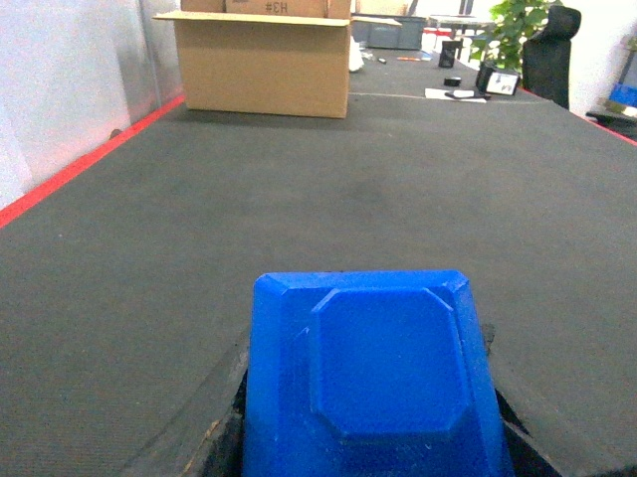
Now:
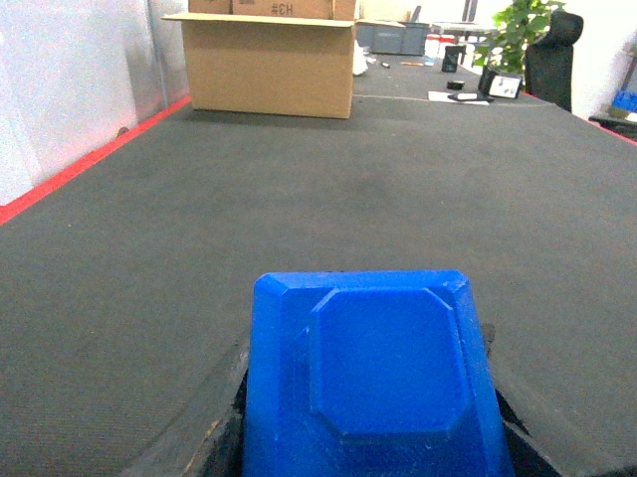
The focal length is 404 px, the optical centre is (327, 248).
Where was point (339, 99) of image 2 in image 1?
[336, 99]
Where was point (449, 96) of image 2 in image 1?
[446, 94]
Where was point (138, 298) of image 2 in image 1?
[131, 312]
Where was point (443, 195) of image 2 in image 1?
[441, 198]
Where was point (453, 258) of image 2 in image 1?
[451, 266]
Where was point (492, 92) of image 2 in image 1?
[489, 89]
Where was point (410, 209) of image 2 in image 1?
[408, 213]
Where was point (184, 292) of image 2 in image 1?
[178, 305]
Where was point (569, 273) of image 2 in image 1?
[569, 281]
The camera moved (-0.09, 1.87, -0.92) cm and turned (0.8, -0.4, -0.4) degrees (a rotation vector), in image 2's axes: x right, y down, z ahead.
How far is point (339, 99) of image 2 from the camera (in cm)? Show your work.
In image 1: (336, 99)
Lens distortion: small
Without the rotation = (336, 99) rotated by (-0.8, 0.4, 0.4) degrees = (340, 105)
Disparity in y = 105 - 99 = 6 px, too small to triangulate
Depth by eye ≈ 112.5 cm
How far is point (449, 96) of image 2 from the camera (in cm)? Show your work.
In image 1: (446, 94)
Lens distortion: small
Without the rotation = (446, 94) rotated by (-0.8, 0.4, 0.4) degrees = (449, 101)
Disparity in y = 101 - 96 = 5 px, too small to triangulate
Depth by eye ≈ 149.9 cm
